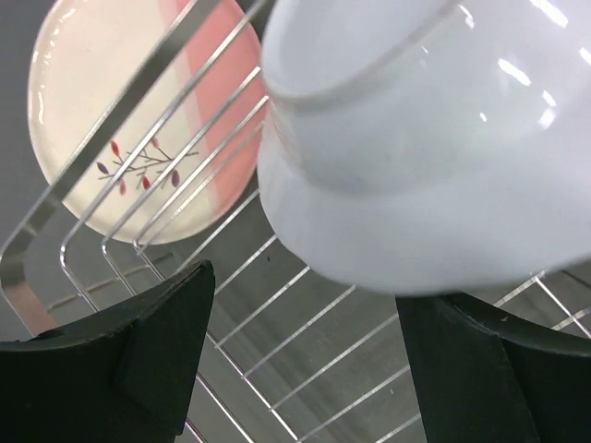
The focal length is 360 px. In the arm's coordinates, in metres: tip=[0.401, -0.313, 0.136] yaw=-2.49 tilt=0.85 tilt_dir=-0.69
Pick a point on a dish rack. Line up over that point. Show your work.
Dish rack: at (374, 410)
Where the gripper would land: (343, 241)
Error right in the image ≈ 0.022 m
Error up in the image ≈ -0.125 m
Image right, in the arm's axes = (cos(yaw), sin(yaw)) = (cos(-2.49), sin(-2.49)) = (-0.795, -0.606)
Image up, in the arm's axes = (-sin(yaw), cos(yaw)) = (0.606, -0.795)
Move = error right × image right + error up × image up = 0.022 × (-0.795, -0.606) + (-0.125) × (0.606, -0.795) = (-0.093, 0.086) m
Goal = tip + move = (0.401, -0.313) + (-0.093, 0.086) = (0.308, -0.227) m
Length of the move = √((-0.093)² + 0.086²) = 0.127 m
Lined up before moving (within 0.02 m)? 0.127 ≥ 0.02, so no
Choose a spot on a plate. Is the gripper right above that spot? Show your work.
Plate: at (93, 43)
Where the gripper would land: (343, 241)
Error right in the image ≈ -0.196 m
Error up in the image ≈ 0.154 m
Image right, in the arm's axes = (cos(yaw), sin(yaw)) = (cos(-2.49), sin(-2.49)) = (-0.795, -0.606)
Image up, in the arm's axes = (-sin(yaw), cos(yaw)) = (0.606, -0.795)
Move = error right × image right + error up × image up = -0.196 × (-0.795, -0.606) + 0.154 × (0.606, -0.795) = (0.249, -0.004) m
Goal = tip + move = (0.401, -0.313) + (0.249, -0.004) = (0.650, -0.317) m
Length of the move = √(0.249² + (-0.004)²) = 0.249 m
Lined up (within 0.02 m)? 0.249 ≥ 0.02, so no
